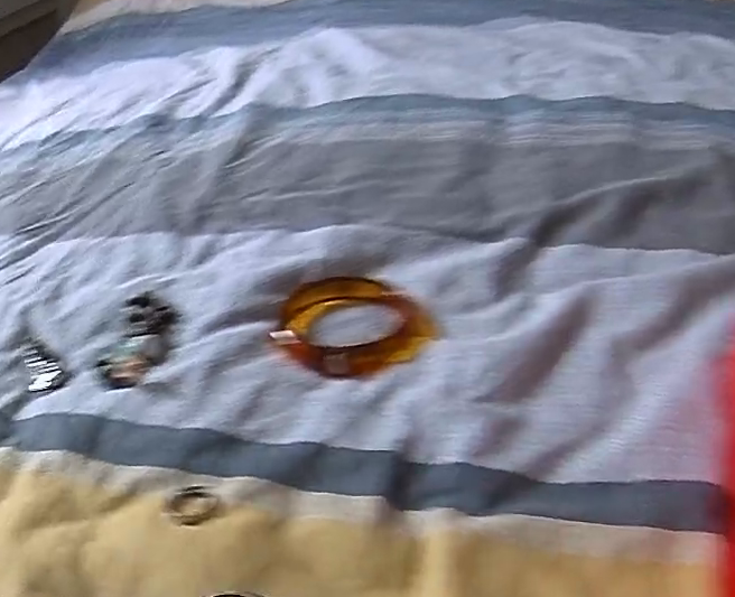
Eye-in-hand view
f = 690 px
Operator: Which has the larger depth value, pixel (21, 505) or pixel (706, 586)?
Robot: Pixel (21, 505)
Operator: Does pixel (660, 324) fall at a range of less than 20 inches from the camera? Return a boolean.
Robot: True
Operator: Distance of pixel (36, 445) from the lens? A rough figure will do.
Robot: Approximately 13 inches
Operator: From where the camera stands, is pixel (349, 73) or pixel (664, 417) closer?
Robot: Pixel (664, 417)
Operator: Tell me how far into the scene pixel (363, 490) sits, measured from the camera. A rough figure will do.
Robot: Approximately 11 inches
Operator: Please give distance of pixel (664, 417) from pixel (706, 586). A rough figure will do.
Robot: Approximately 3 inches
